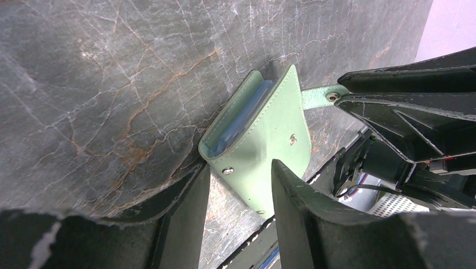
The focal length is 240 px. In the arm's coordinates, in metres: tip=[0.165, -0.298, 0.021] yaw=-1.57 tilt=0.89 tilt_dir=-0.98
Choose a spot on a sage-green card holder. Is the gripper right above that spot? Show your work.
Sage-green card holder: at (275, 138)
Where the gripper would land: (238, 165)
Offset right in the image ~ 0.031 m
Offset up in the image ~ 0.009 m
Image right, in the arm's axes = (cos(yaw), sin(yaw)) = (cos(-1.57), sin(-1.57)) = (0.001, -1.000)
Image up, in the arm's axes = (-sin(yaw), cos(yaw)) = (1.000, 0.001)
Move = offset right * image right + offset up * image up = 0.031 * (0.001, -1.000) + 0.009 * (1.000, 0.001) = (0.009, -0.031) m
Goal = tip + move = (0.165, -0.298) + (0.009, -0.031) = (0.174, -0.329) m
Distance to move = sqrt(0.009**2 + (-0.031)**2) = 0.032 m
Lined up (within 0.02 m)? 0.032 >= 0.02, so no
